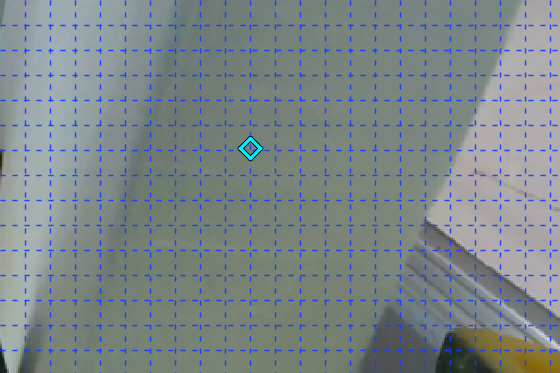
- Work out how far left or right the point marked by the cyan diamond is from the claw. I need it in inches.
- right by 0.1 inches
